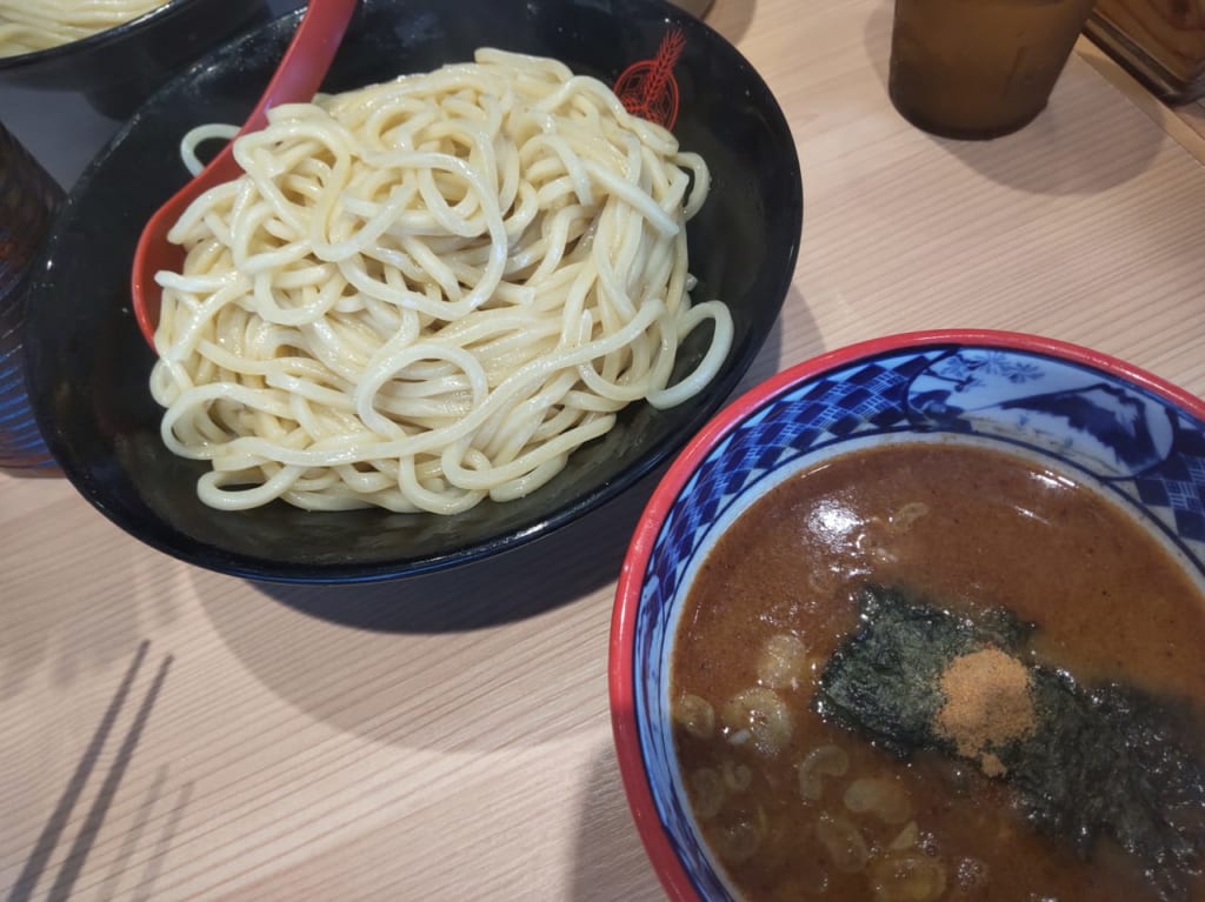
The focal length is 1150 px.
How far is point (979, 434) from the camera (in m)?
0.275
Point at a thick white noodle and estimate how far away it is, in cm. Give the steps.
Location: (431, 291)
Endpoints: (155, 396), (705, 180)
Apparent span = √((705 - 155)² + (396 - 180)²) = 591 px
True span ≈ 17.6 cm
Distance from the camera = focal length × true span / apparent span = 1150 × 17.6 / 591 = 34.2 cm
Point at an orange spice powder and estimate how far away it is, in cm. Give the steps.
Location: (986, 706)
Endpoints: (984, 772), (991, 648)
Apparent span = √((991 - 984)² + (772 - 648)²) = 124 px
True span ≈ 2.7 cm
Distance from the camera = focal length × true span / apparent span = 1150 × 2.7 / 124 = 25.0 cm
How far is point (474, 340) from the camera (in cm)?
33.8
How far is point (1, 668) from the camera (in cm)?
33.8
